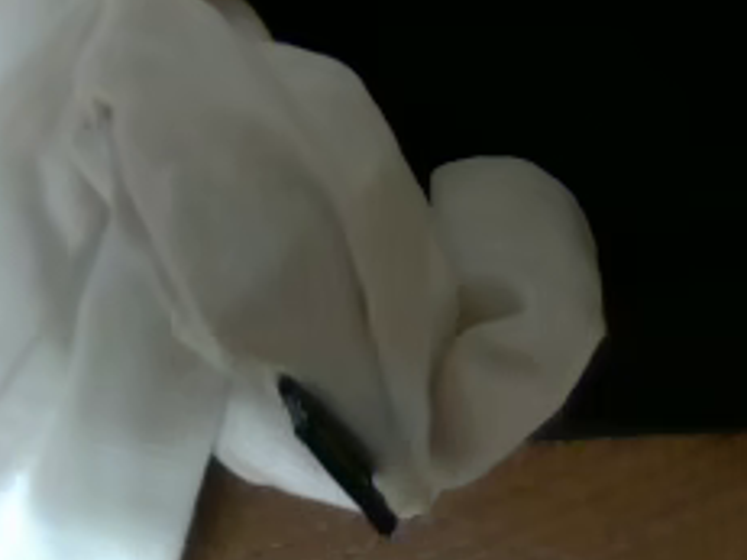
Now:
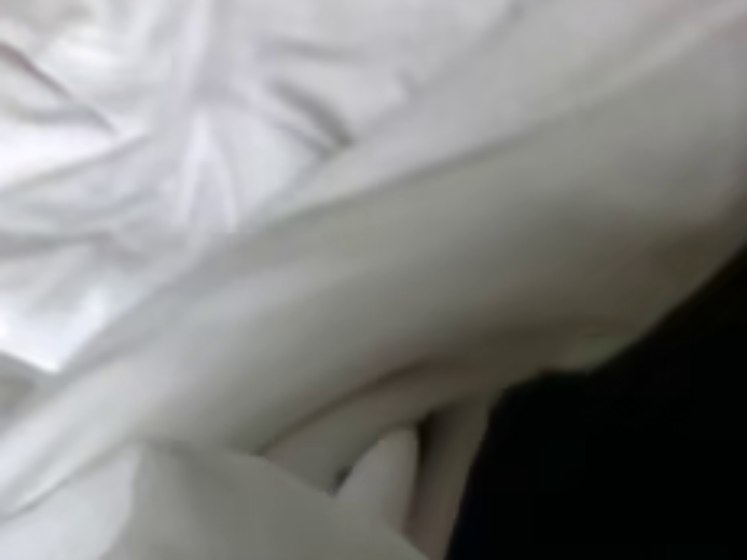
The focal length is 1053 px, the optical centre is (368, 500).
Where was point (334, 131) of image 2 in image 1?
out of view
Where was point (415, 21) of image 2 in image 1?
out of view
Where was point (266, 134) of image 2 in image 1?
out of view
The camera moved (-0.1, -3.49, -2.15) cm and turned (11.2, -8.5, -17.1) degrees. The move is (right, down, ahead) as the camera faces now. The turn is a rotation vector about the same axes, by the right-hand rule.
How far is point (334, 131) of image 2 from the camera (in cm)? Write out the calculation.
In image 1: out of view, so can't triangulate
Estimated depth ≈ 21.5 cm
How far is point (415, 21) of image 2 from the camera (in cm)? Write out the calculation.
In image 1: out of view, so can't triangulate
Estimated depth ≈ 21.5 cm
